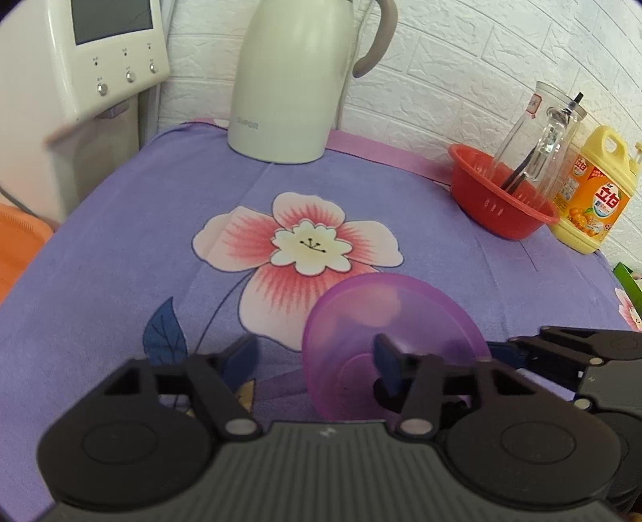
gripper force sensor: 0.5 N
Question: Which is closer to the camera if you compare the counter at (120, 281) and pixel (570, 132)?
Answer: Going with the counter at (120, 281).

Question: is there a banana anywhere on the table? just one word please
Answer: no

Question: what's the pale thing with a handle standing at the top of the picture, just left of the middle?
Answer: a pale green jug or thermos

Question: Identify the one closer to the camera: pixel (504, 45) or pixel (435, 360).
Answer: Pixel (435, 360), it seems.

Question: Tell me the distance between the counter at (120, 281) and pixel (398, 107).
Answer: Estimated: 419 millimetres.

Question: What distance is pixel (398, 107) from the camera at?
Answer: About 399 millimetres from the camera.

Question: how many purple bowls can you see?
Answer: just one

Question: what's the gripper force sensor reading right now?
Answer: the gripper force sensor reads 0.5 N.

